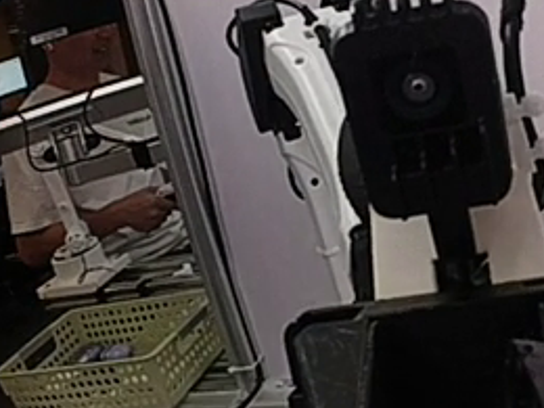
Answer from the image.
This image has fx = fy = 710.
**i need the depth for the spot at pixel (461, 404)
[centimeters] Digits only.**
17.0

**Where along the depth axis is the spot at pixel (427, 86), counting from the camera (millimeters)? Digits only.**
159

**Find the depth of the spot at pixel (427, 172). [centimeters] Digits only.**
16.6

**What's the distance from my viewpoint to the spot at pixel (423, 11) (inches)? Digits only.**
6.0

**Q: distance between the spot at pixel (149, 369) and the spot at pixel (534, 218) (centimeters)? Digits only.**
68.6

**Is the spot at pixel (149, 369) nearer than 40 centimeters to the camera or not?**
No

